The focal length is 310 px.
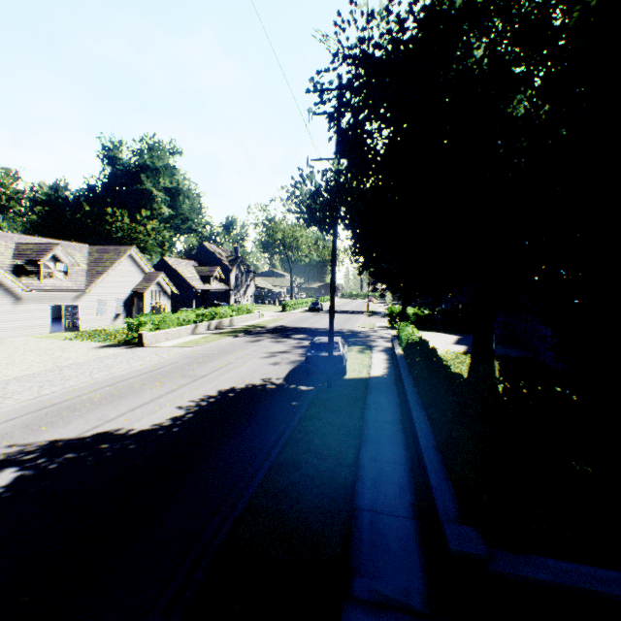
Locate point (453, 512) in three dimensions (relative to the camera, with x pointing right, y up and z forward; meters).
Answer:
(2.15, -3.04, 4.66)

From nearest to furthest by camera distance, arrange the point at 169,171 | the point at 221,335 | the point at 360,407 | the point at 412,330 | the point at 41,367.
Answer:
the point at 360,407 < the point at 41,367 < the point at 412,330 < the point at 221,335 < the point at 169,171

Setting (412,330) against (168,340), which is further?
(168,340)

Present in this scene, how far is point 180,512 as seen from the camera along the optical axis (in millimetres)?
5656

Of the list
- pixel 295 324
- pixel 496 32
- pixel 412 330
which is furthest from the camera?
pixel 295 324

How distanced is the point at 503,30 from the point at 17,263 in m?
31.3

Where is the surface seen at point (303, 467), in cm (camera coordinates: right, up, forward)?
(-16, -354, 702)

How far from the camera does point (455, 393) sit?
7.61 meters

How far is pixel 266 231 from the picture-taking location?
62.3 m

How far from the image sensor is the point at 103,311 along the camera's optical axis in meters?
38.6

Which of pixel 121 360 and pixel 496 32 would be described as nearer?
pixel 496 32

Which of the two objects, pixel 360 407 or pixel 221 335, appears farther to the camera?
pixel 221 335

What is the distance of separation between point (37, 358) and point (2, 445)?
11008 mm

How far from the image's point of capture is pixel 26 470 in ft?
22.1

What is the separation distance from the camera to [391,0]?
6973 mm

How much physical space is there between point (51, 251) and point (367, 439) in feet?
89.0

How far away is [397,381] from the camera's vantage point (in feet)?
45.3

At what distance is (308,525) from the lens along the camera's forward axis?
209 inches

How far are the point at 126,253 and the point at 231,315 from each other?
11903mm

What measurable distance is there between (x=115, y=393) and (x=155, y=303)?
2799 centimetres

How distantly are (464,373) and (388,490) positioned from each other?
11346 mm

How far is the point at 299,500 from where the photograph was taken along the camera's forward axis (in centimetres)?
592

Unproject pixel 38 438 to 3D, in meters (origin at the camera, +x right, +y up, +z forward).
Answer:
(-7.09, -3.33, 8.09)
